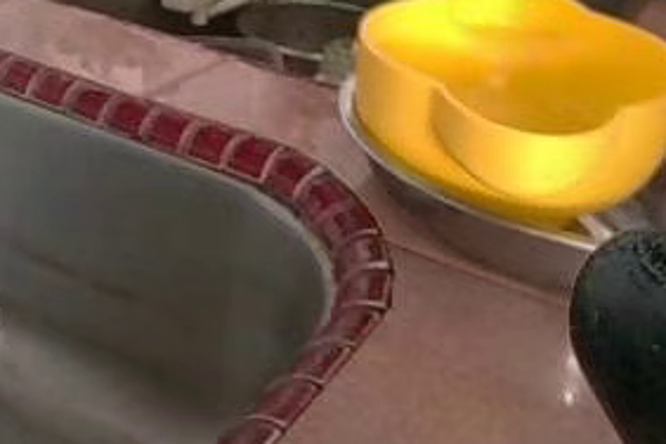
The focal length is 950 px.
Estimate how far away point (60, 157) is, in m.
0.410
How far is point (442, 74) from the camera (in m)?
0.356
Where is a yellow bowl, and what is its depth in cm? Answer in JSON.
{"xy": [534, 105], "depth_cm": 35.1}
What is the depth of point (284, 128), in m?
0.386
